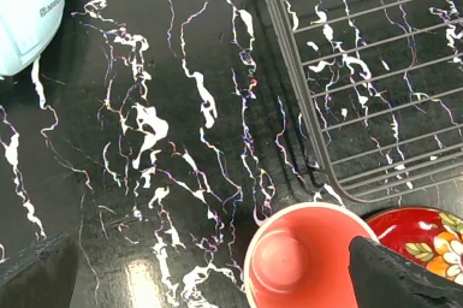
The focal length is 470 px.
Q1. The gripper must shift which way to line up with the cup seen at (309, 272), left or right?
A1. right

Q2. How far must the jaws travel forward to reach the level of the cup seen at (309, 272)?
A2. About 0.117 meters along the axis.

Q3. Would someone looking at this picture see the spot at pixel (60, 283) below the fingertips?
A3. Yes.

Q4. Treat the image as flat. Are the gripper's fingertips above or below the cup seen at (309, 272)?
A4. The gripper's fingertips appear above the cup seen at (309, 272) in the image.

